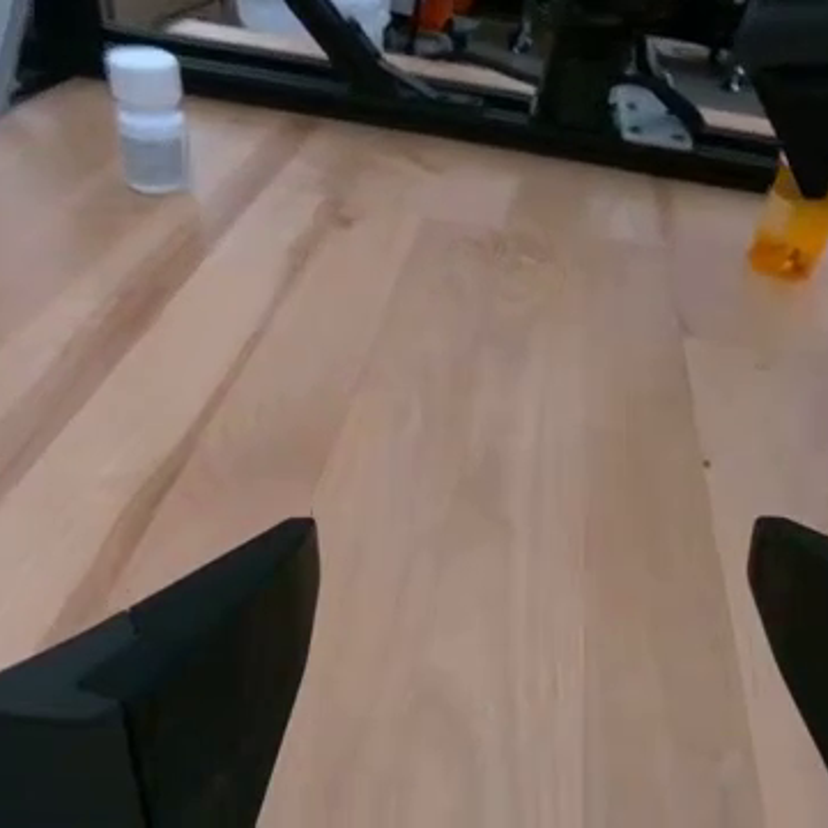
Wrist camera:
Q: State the distance between the gripper fingertips and the white bottle at 143,70. Tell me briefly.
A: Something like 35.9 cm.
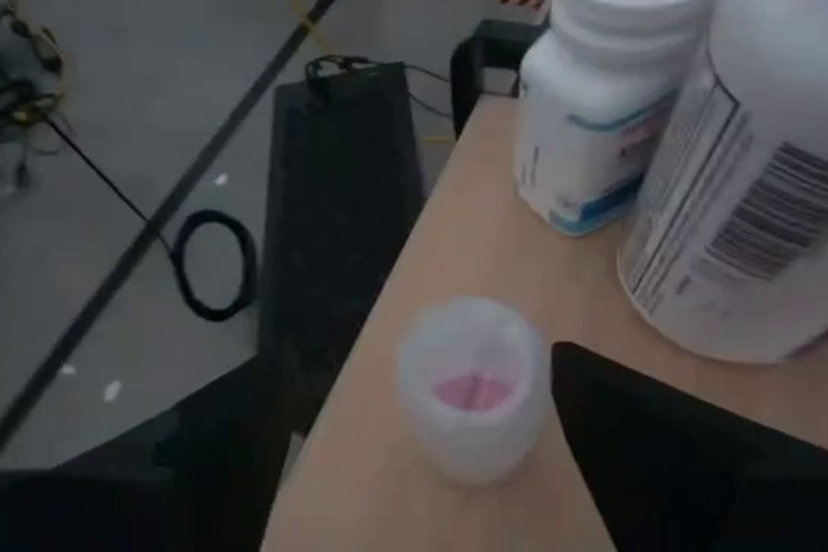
Q: State the distance between the gripper fingertips and the small bottle at 606,66. Tell me briefly.
A: Something like 8.9 cm.
